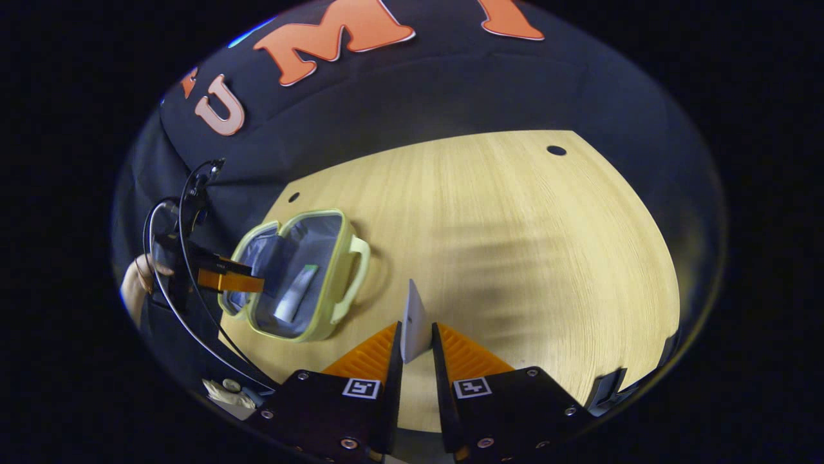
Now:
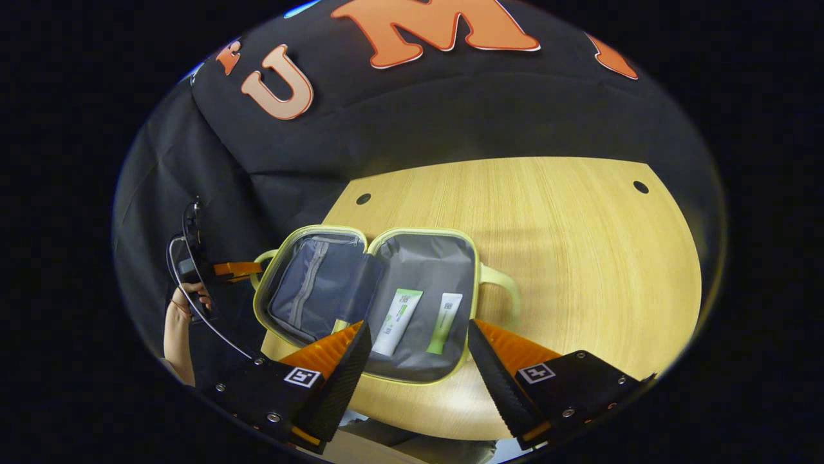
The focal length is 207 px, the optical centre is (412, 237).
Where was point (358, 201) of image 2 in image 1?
[289, 200]
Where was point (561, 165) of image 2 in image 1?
[467, 142]
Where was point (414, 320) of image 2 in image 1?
[310, 290]
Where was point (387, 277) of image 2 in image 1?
[295, 255]
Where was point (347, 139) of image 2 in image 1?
[275, 147]
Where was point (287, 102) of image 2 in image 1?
[227, 120]
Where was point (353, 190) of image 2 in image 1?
[288, 191]
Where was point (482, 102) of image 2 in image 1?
[373, 97]
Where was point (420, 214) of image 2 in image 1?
[329, 203]
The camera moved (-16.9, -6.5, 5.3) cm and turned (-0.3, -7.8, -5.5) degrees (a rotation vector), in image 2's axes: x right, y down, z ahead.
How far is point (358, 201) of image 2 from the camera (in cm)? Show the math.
In image 1: (289, 200)
Lens distortion: too large to triangulate
Depth ≈ 67.9 cm
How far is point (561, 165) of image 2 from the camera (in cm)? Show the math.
In image 1: (467, 142)
Lens distortion: too large to triangulate
Depth ≈ 45.3 cm
